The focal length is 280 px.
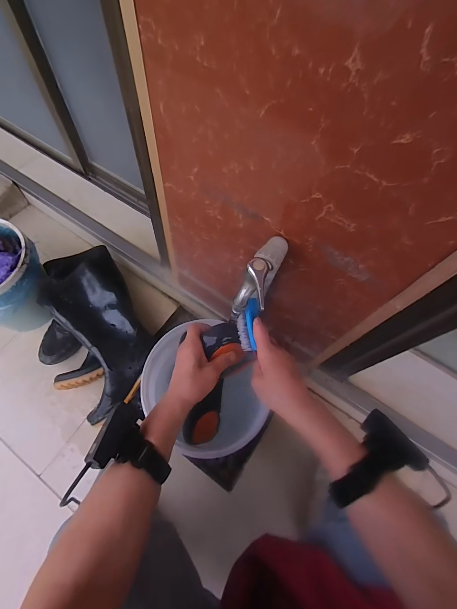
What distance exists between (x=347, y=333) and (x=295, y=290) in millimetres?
124

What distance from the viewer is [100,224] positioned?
0.932 m

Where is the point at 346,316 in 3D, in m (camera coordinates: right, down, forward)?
(0.204, 0.020, 0.497)

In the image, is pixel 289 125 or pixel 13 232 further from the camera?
pixel 13 232

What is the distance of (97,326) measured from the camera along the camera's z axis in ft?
2.654

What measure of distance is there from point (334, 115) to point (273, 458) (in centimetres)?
74.6

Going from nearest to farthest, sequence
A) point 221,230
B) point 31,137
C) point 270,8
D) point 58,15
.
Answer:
1. point 270,8
2. point 221,230
3. point 58,15
4. point 31,137

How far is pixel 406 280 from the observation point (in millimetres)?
363

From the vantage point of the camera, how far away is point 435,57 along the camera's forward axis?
7.72 inches

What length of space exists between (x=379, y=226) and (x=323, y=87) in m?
0.159

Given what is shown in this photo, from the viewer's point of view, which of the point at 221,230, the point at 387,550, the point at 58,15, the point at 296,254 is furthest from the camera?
the point at 58,15

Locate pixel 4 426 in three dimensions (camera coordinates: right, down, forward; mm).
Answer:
(-621, 336, 780)

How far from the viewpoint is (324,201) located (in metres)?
0.343

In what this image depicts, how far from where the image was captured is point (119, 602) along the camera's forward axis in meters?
0.273

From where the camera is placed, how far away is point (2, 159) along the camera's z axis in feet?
3.322

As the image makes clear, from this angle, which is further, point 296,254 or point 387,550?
point 296,254

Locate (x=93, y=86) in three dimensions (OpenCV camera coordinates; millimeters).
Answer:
(-383, -616, 762)

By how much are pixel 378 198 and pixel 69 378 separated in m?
0.817

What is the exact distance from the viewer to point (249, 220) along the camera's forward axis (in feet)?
1.465

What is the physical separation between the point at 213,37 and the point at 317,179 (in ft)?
0.578

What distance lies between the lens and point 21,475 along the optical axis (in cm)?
72.5

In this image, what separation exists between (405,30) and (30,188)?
121.0cm
